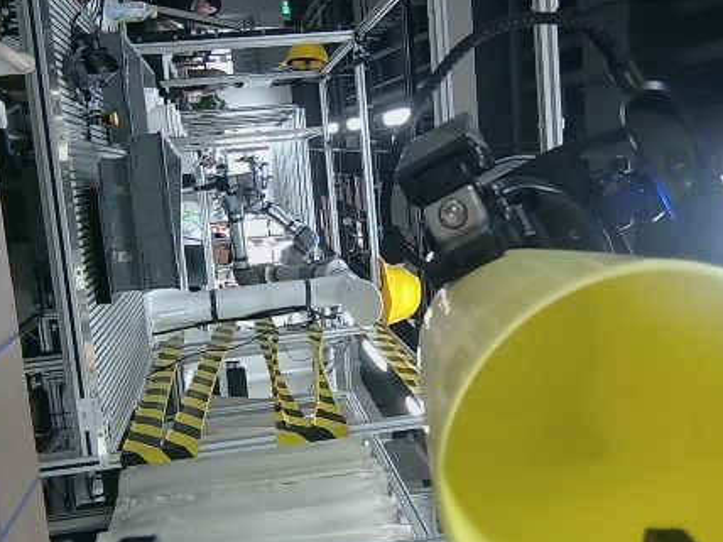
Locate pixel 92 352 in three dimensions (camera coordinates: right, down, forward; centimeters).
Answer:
(-64.8, 19.5, 186.6)

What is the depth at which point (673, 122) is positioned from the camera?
0.327 m

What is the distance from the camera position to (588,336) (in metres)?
0.208

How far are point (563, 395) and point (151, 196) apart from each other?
1.865 metres

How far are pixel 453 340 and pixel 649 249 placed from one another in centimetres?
23.9

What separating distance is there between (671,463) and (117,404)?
2.092m

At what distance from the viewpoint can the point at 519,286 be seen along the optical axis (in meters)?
0.168

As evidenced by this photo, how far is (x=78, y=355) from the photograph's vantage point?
5.993ft

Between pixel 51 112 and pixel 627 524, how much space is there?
181.2cm

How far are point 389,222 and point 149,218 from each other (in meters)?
1.711

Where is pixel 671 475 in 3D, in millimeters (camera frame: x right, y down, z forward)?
(74, 49, 189)

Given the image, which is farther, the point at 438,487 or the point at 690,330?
the point at 690,330

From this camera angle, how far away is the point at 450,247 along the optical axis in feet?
0.776

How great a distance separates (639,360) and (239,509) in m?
2.982

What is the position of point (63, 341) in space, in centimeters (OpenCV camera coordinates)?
(-70.0, 16.7, 182.0)

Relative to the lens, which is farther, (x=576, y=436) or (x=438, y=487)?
(x=576, y=436)

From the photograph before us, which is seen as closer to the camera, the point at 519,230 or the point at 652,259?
the point at 652,259

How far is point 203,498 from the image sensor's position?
307.2cm

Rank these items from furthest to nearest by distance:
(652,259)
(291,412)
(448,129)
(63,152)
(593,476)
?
1. (291,412)
2. (63,152)
3. (448,129)
4. (593,476)
5. (652,259)

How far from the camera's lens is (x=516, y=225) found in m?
0.265

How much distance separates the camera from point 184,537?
9.203 feet

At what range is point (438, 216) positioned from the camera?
24.5cm

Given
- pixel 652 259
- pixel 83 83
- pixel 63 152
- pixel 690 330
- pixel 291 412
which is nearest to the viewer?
pixel 652 259
